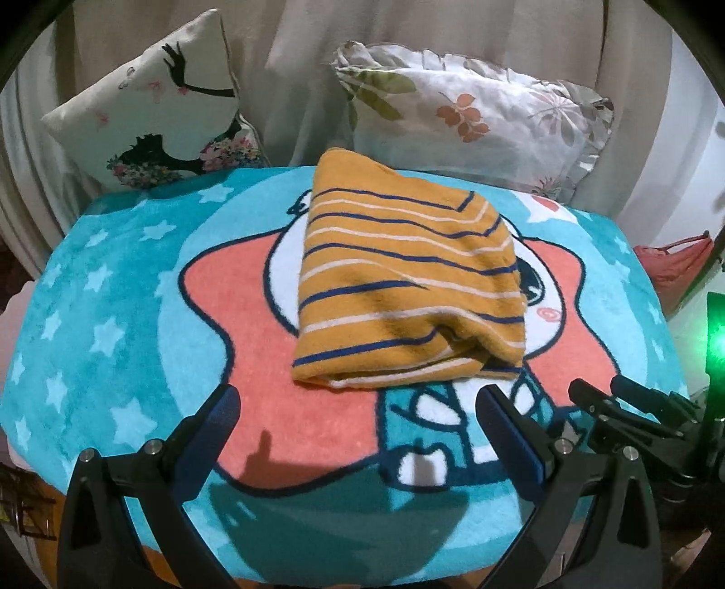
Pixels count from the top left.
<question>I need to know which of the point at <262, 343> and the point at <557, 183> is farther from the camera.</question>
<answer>point at <557, 183></answer>
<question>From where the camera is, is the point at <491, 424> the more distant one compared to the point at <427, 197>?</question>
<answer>Nope</answer>
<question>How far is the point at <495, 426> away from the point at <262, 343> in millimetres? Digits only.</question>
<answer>191</answer>
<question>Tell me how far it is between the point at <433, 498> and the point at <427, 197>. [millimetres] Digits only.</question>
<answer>275</answer>
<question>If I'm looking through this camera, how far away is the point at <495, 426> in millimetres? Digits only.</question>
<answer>89</answer>
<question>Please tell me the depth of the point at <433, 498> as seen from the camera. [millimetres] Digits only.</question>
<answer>162</answer>
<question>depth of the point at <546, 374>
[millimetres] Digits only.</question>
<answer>223</answer>
